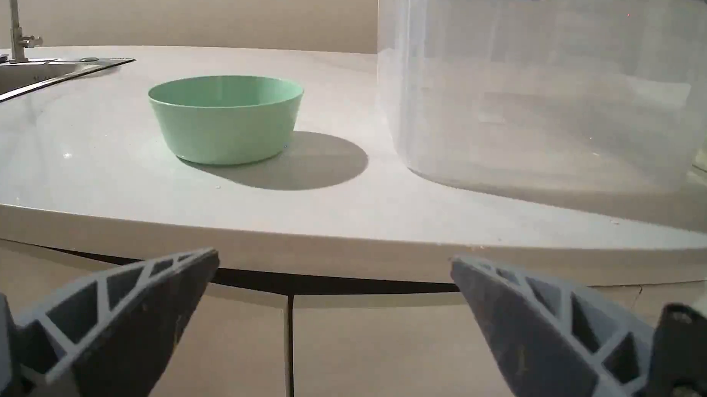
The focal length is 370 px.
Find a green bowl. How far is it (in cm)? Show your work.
Location: (225, 118)
Opposite edges: (157, 120), (296, 120)
Apparent span = 296 − 157 = 139 px
Real span ≈ 9.8 cm
Depth = focal length × real span / apparent span = 370 × 9.8 / 139 = 26.1 cm
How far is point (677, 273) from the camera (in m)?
0.187
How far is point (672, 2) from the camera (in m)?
0.187
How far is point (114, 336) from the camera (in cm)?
6.6
